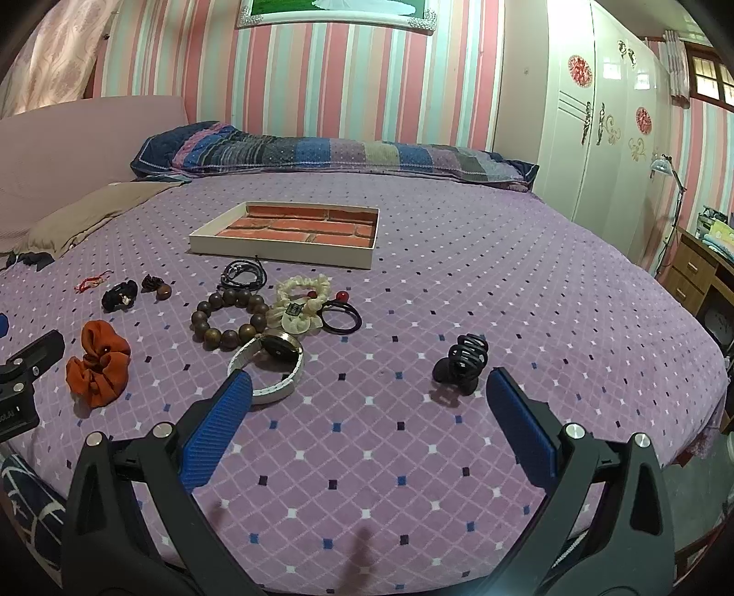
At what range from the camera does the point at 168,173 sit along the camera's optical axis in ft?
3.63

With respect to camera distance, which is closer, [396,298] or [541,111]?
[396,298]

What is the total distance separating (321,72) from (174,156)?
43.01 inches

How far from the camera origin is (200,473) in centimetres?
6.1

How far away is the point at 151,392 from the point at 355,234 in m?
0.46

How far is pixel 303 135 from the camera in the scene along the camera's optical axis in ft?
5.58

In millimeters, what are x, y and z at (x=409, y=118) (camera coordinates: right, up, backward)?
(295, 1196, -1680)

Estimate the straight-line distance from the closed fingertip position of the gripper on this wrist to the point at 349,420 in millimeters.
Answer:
120

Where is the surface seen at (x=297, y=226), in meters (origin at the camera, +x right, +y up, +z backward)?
(-0.150, 0.142, -0.589)

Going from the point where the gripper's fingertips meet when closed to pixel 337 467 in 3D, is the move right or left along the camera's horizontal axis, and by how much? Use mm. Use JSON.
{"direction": "left", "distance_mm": 24}

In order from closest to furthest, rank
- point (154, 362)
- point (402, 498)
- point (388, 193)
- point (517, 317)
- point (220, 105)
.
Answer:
point (402, 498) < point (154, 362) < point (517, 317) < point (388, 193) < point (220, 105)

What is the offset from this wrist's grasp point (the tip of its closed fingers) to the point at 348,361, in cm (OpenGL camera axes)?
(-1.9, -3.2, -14.5)

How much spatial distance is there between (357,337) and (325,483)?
161 mm

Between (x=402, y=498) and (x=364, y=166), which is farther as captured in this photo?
(x=364, y=166)

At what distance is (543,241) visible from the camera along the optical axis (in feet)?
2.23

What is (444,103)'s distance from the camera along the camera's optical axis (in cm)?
162.1

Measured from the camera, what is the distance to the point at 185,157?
114.5 cm

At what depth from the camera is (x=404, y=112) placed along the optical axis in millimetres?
1657

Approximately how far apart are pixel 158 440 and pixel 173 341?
261 millimetres

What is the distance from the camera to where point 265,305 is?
1.031ft

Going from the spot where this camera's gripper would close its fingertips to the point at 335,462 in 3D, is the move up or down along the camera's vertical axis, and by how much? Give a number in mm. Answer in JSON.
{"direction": "down", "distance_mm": 98}

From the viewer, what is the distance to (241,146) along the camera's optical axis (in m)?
1.23

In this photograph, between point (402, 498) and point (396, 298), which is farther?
point (396, 298)

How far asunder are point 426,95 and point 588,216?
1.40m

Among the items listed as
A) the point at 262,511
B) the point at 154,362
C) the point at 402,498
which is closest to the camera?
the point at 262,511

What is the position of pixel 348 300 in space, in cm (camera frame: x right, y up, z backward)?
(-2.3, -1.1, -36.2)

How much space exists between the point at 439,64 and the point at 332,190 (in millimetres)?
1514
